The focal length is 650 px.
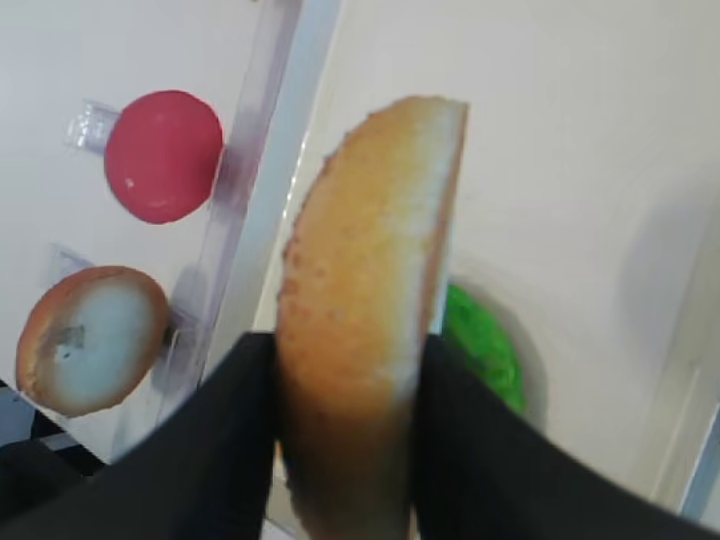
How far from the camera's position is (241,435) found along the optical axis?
0.088 metres

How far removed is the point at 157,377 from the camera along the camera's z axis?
447 mm

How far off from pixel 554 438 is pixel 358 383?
24.5 centimetres

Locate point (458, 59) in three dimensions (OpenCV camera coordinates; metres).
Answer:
(0.051, -0.109, 0.334)

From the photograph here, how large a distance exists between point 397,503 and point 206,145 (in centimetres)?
31.7

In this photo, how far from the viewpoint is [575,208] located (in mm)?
307

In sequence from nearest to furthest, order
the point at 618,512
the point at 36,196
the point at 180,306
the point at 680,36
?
the point at 618,512 → the point at 680,36 → the point at 180,306 → the point at 36,196

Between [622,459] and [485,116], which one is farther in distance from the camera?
[485,116]

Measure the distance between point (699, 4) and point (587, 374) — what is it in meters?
0.169

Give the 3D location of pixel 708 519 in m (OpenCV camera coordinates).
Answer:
(0.146, 0.105, 0.284)

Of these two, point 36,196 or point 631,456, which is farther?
point 36,196

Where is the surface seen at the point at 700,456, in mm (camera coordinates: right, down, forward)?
(143, 78, 283)

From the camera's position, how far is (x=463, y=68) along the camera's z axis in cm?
33.3

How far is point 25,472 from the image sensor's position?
506mm

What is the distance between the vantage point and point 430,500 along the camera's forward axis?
3.95 inches

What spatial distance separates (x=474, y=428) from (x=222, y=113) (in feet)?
1.163

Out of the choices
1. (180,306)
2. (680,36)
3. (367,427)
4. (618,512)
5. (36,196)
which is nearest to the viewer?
(618,512)

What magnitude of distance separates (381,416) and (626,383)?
23.5 cm

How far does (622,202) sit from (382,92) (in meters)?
0.139

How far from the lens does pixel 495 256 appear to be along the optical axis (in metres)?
0.326

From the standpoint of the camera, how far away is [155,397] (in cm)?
45.2

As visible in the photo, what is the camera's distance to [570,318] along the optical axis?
0.309m

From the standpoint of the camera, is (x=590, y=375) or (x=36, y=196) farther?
(x=36, y=196)
